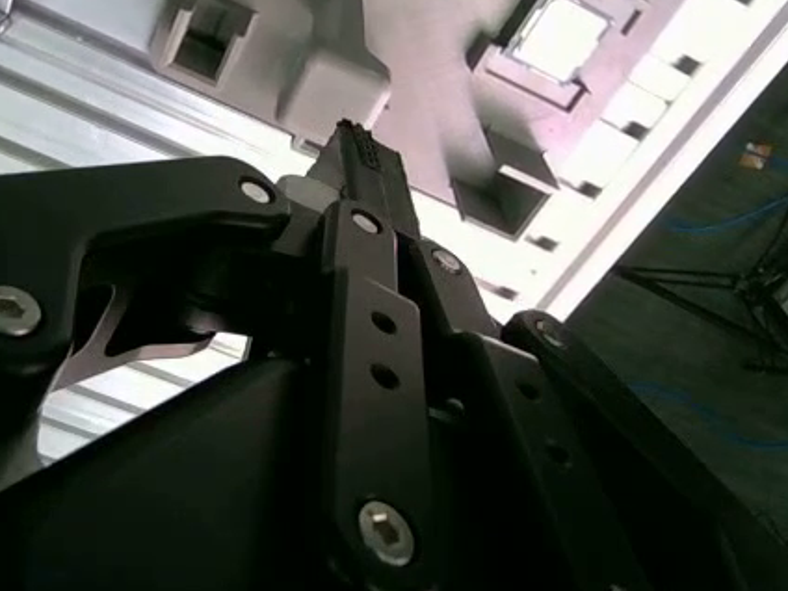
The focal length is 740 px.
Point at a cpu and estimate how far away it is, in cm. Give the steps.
Pixel: (564, 32)
Edge pixels: (536, 70), (577, 4)
Span in pixels = sqrt((577 - 536)^2 + (70 - 4)^2) = 78 px
Actual span: about 3.4 cm
Distance from the camera = focal length * actual span / span in pixels = 740 * 3.4 / 78 = 32.3 cm
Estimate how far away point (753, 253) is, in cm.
142.2
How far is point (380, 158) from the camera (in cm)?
16.5
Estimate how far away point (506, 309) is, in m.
0.452
